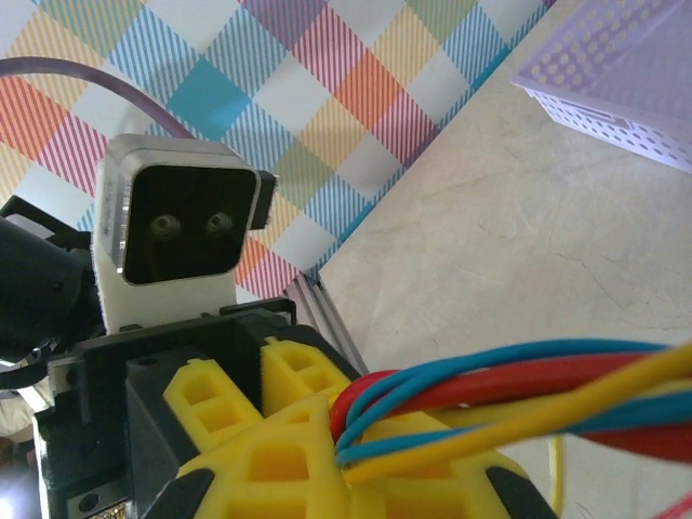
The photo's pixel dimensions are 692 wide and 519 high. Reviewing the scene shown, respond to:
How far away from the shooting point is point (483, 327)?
415 mm

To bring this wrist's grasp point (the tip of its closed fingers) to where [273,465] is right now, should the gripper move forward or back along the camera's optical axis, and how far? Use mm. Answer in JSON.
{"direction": "back", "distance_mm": 22}

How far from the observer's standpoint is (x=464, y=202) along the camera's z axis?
54.2cm

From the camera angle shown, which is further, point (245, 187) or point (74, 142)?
point (74, 142)

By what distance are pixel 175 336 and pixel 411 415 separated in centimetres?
9.4

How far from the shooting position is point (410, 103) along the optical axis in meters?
0.705

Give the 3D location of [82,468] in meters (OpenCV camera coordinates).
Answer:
(-0.083, 0.067, 0.135)

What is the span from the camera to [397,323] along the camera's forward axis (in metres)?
0.511

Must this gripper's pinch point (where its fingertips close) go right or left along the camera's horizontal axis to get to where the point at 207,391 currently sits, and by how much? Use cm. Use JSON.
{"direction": "left", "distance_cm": 4.0}

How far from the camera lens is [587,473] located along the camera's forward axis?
286mm

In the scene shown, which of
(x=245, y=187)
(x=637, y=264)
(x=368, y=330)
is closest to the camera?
(x=245, y=187)

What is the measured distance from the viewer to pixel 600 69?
474 mm

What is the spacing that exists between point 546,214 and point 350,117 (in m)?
0.369

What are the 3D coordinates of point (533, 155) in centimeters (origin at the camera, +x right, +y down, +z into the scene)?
(22.6, -12.4, 49.5)

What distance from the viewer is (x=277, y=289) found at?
0.777m

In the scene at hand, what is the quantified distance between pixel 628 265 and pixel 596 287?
0.029 meters

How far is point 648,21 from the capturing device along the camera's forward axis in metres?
0.457

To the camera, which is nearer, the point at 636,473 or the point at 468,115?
the point at 636,473

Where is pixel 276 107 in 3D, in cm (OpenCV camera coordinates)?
(-9.9, -23.4, 64.6)

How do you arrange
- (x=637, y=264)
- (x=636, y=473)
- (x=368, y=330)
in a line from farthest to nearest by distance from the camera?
(x=368, y=330), (x=637, y=264), (x=636, y=473)

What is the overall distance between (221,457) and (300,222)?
2.228ft

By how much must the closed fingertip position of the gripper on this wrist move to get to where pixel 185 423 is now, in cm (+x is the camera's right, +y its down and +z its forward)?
(-4.1, 0.6, 1.3)

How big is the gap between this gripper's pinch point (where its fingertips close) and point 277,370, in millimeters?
51

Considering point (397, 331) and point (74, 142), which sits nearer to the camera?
point (397, 331)

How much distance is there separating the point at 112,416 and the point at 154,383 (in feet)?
0.099

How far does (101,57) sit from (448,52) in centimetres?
51.4

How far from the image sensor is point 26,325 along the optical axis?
17.7 centimetres
